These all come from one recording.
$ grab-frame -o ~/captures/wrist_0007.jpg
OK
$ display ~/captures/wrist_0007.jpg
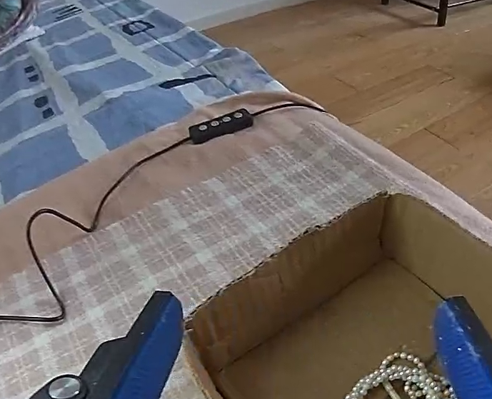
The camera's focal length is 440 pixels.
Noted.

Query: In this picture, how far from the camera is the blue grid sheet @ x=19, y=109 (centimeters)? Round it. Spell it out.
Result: Sixty-two centimetres
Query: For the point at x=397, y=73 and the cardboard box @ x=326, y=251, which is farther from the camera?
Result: The point at x=397, y=73
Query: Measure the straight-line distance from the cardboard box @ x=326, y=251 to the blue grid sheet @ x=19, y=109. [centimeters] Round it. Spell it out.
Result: Fifty-seven centimetres
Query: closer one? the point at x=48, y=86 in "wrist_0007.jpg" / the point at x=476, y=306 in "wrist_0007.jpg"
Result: The point at x=476, y=306 in "wrist_0007.jpg"
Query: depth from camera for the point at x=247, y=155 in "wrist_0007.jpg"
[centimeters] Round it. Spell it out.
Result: Forty-three centimetres
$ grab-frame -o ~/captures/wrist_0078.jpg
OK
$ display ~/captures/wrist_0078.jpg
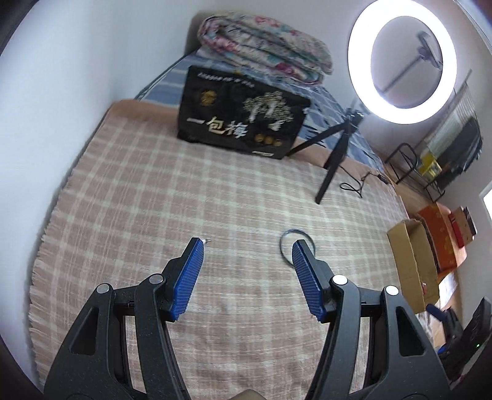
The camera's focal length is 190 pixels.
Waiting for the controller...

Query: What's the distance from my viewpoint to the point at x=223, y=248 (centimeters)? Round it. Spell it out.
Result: Twenty-five centimetres
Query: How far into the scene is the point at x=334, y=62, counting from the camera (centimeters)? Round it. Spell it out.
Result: One hundred fourteen centimetres
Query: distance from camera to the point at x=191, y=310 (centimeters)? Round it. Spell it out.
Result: Eighteen centimetres
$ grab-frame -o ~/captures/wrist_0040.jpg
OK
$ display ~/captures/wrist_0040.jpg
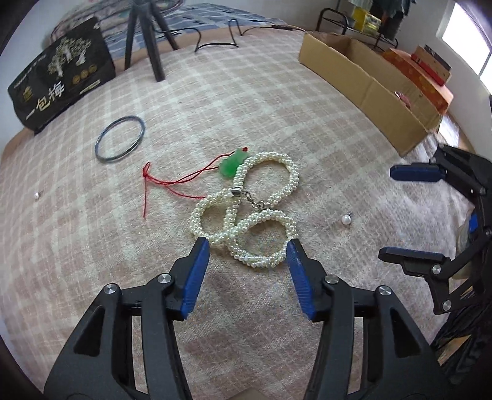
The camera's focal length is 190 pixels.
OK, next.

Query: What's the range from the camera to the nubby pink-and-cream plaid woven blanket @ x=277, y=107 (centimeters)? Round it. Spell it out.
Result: Twenty-one centimetres
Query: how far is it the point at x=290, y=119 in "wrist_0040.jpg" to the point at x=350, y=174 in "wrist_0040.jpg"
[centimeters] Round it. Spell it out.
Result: Nine centimetres
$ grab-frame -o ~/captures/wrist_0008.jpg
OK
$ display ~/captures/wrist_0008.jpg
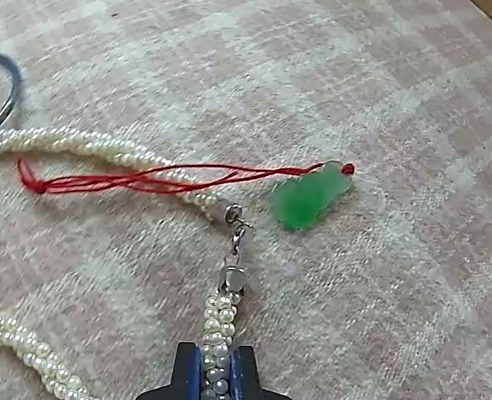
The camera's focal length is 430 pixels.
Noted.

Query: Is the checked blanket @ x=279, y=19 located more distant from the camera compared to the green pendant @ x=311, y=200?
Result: Yes
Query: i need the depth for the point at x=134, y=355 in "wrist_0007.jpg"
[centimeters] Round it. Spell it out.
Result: Nine centimetres
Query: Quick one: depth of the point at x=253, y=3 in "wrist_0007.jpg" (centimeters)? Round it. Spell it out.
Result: One hundred sixty-four centimetres
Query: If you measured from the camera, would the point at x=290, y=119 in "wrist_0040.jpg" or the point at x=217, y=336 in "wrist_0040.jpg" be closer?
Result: The point at x=217, y=336 in "wrist_0040.jpg"
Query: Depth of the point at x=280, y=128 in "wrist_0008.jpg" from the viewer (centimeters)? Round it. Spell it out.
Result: Sixteen centimetres
